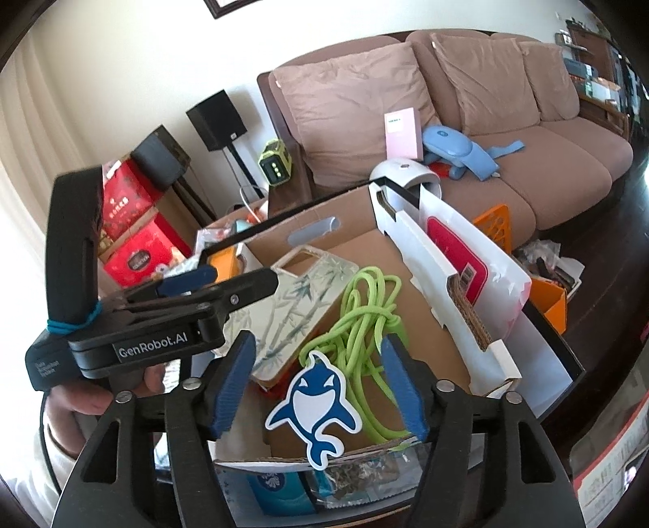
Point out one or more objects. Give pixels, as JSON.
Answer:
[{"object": "blue-and-white whale sticker", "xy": [314, 410]}, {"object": "dark-edged desk", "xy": [564, 358]}]

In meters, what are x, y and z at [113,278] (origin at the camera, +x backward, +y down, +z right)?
(-0.748, 0.030, -0.808)

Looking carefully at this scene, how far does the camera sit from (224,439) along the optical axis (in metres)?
0.126

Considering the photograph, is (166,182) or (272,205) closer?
(272,205)

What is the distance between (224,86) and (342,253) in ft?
3.466

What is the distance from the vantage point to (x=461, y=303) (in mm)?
143

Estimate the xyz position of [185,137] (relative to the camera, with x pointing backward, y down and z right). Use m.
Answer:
(-0.925, -0.617, -0.615)

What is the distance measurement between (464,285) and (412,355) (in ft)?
0.264

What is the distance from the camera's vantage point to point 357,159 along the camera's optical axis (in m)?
0.756

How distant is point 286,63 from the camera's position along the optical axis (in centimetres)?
71.8

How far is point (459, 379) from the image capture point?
14.5 cm

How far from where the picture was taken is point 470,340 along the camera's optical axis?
128mm

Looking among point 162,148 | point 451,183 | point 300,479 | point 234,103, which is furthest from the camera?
point 234,103

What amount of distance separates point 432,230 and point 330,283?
12.0cm

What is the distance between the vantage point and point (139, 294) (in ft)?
0.503

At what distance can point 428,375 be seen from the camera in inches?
3.13

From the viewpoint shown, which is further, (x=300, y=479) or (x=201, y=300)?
(x=300, y=479)

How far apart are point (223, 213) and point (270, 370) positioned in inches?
44.35
